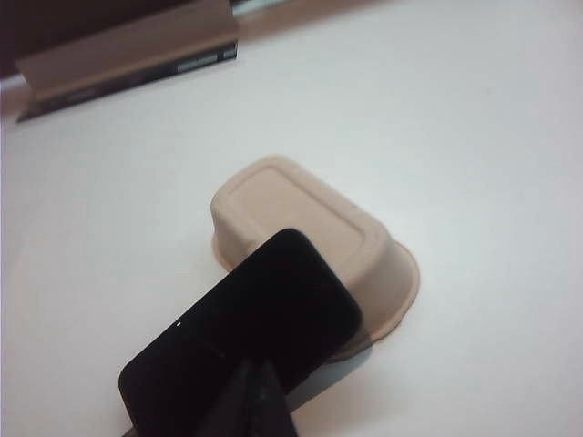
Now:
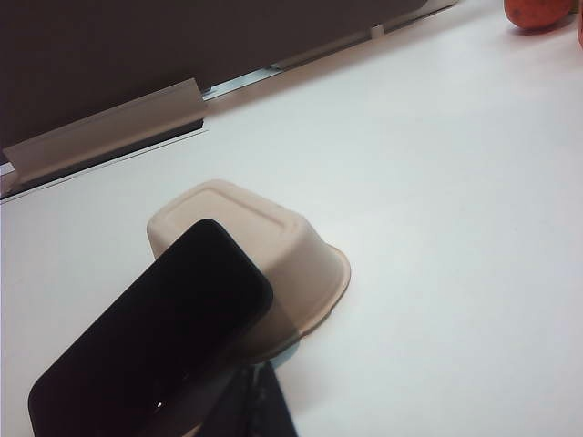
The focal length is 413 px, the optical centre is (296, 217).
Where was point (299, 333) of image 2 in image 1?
[371, 338]
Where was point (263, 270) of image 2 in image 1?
[347, 287]
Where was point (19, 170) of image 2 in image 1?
[33, 85]
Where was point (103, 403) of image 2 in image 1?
[198, 400]
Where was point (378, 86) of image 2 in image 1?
[439, 31]
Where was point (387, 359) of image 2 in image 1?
[460, 378]
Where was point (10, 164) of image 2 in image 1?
[21, 75]
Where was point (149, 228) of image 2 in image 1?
[214, 209]
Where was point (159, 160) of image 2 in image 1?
[193, 96]
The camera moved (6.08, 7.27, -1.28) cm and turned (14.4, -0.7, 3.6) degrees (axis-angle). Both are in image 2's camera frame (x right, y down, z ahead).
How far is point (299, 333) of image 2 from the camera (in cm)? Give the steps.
Same point in image 1: (371, 338)
Lens distortion: small
With the camera's turn undone = (371, 338) rotated by (-14.4, 0.7, -3.6) degrees = (397, 457)
Parallax in y = 457 - 333 = 124 px
Pixels from centre = 457 - 217 = 240 px
Depth = (focal length * move down - pixels from centre * move ahead) / parallax = (413 * 7.27 - 240 * (-1.28)) / 124 = (3002.51 - (-307.2)) / 124 = 3309.71 / 124 = 26.7 cm
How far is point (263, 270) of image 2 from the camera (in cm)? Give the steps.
Same point in image 1: (347, 287)
Lens distortion: small
With the camera's turn undone = (347, 287) rotated by (-14.4, 0.7, -3.6) degrees = (364, 397)
Parallax in y = 397 - 270 = 127 px
Pixels from centre = 397 - 217 = 180 px
Depth = (focal length * move down - pixels from centre * move ahead) / parallax = (413 * 7.27 - 180 * (-1.28)) / 127 = (3002.51 - (-230.4)) / 127 = 3232.91 / 127 = 25.5 cm
